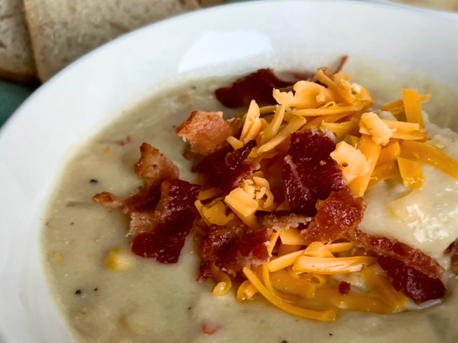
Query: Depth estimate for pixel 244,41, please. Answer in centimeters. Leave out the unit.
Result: 22.6
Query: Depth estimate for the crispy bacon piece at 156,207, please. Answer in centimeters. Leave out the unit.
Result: 18.2
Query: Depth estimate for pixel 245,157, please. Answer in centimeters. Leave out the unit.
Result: 18.3
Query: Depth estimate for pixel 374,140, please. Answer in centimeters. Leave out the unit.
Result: 17.8
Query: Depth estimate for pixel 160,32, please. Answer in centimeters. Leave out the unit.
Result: 21.5
